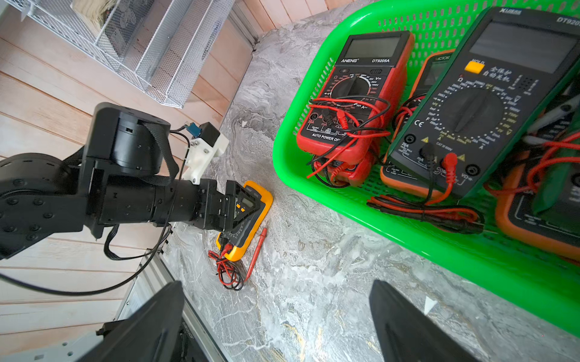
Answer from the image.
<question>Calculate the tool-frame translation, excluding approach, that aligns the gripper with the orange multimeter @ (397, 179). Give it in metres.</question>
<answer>0.141 to the right and 0.021 down</answer>
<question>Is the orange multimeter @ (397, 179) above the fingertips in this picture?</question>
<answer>yes</answer>
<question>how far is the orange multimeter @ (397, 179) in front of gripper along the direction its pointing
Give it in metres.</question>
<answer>0.155</answer>
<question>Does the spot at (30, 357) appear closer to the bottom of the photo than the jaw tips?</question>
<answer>yes</answer>
